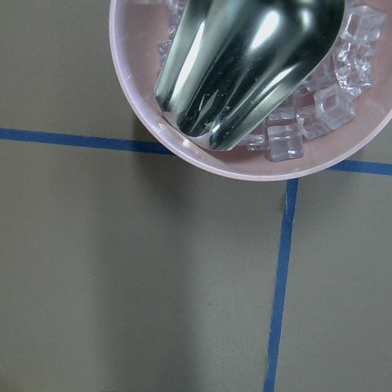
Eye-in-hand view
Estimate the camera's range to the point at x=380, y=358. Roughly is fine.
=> 345 mm
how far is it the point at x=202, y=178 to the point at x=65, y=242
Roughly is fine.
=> 143 mm
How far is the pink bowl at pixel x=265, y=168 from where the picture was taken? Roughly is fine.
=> 277 mm
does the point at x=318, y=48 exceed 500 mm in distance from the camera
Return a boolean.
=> false
